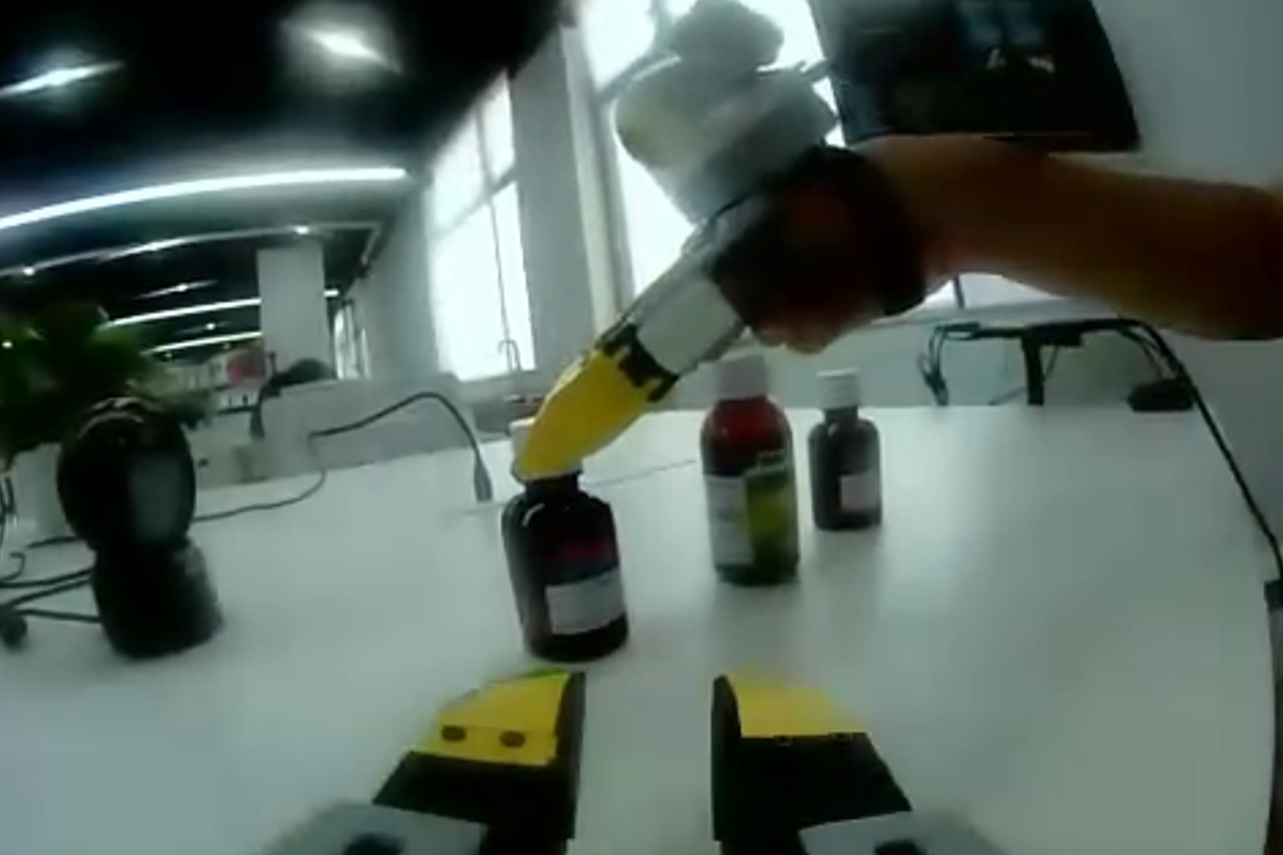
Tell me how wide the dark brown medicine bottle is. Answer: 4.2 cm
how big is the dark brown medicine bottle lengthwise Answer: 7.3 cm
Out of the dark brown medicine bottle and the white table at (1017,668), which one is the farther away? Answer: the dark brown medicine bottle
